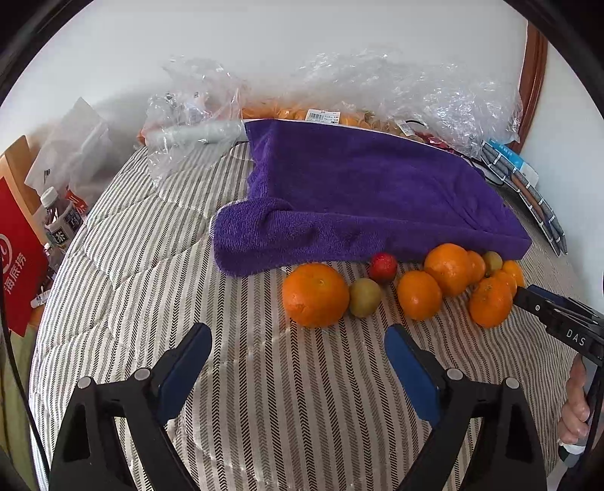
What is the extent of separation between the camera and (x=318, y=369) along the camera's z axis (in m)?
0.12

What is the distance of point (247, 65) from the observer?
313 mm

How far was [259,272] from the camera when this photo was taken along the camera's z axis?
16.5 centimetres

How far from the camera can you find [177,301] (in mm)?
142

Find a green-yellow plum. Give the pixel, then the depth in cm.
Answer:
(364, 298), 13.9 cm

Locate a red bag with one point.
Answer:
[19, 249]

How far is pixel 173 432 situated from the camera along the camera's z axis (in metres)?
0.09

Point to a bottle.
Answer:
[60,218]

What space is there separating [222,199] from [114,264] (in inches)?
4.76

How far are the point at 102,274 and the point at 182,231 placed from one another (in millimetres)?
87

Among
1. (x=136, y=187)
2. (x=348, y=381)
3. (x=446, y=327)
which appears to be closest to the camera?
(x=348, y=381)

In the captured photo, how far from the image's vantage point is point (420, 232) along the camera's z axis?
16.0cm

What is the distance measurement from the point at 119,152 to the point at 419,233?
1.731 ft

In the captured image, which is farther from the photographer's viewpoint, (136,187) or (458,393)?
(136,187)

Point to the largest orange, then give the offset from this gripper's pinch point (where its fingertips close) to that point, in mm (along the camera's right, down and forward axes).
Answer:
(315, 295), offset (10, -16, -4)

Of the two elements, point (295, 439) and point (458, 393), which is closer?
point (458, 393)

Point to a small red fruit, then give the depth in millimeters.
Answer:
(382,267), 156 millimeters

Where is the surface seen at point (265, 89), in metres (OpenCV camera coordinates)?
(-0.062, -0.324, 0.346)

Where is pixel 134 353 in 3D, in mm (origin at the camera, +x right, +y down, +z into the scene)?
(-107, 60, 115)

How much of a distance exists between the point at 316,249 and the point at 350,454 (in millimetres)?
138

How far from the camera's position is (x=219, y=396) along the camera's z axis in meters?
0.11

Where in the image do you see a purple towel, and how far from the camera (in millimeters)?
(362,196), 228 millimeters

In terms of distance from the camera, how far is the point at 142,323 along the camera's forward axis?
128 millimetres
